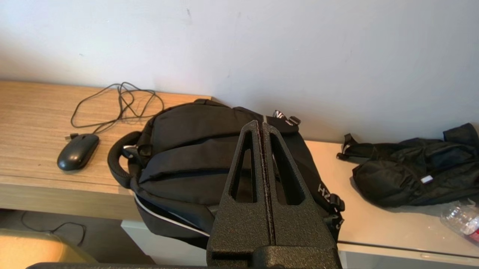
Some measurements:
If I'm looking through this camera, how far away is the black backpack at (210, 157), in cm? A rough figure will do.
From the lens, the black backpack at (210, 157) is about 46 cm away.
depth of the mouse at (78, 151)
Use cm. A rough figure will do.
In this image, the depth of the mouse at (78, 151) is roughly 59 cm.
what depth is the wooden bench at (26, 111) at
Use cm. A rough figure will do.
The distance from the camera to the wooden bench at (26, 111) is 72 cm.
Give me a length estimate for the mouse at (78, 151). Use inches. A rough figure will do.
Taking its longest dimension, the mouse at (78, 151) measures about 4 in.
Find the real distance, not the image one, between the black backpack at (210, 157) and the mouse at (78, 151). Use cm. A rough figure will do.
The 3D distance between the black backpack at (210, 157) and the mouse at (78, 151) comes to 36 cm.
